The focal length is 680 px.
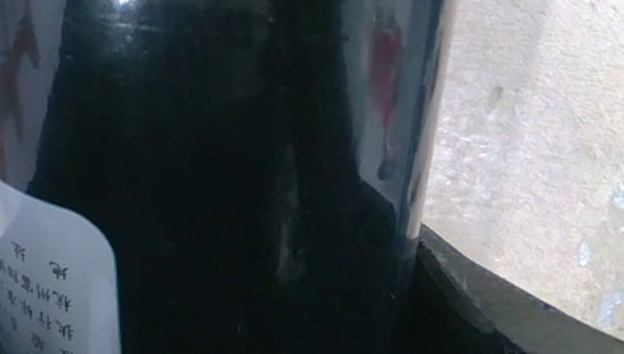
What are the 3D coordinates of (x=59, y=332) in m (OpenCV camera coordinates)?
(-0.031, 0.019, 0.084)

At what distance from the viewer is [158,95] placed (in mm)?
69

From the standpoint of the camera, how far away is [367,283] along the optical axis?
0.291ft

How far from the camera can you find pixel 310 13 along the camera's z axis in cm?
6.9

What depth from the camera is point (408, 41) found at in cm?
7.8

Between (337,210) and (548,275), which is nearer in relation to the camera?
(337,210)

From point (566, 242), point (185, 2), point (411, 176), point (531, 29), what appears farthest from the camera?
point (566, 242)

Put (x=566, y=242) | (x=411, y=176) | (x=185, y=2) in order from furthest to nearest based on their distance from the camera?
(x=566, y=242) > (x=411, y=176) > (x=185, y=2)

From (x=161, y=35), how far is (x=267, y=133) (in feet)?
0.050

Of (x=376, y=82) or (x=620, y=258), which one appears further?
(x=620, y=258)

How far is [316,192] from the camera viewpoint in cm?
7.8

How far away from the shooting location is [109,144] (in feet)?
0.235

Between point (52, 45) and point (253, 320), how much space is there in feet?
0.127

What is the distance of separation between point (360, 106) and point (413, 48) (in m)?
0.010

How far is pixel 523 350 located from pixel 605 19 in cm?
14.0

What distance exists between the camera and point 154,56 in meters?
0.067

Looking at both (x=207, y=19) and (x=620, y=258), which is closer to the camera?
(x=207, y=19)

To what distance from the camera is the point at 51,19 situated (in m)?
0.068

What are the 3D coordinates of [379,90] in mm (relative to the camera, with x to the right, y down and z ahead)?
(8, -10, 77)

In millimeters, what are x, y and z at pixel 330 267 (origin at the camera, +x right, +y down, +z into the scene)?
(2, 11, 83)

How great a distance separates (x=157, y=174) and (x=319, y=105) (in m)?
0.019

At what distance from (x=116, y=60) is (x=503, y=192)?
0.160 metres

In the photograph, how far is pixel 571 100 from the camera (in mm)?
200
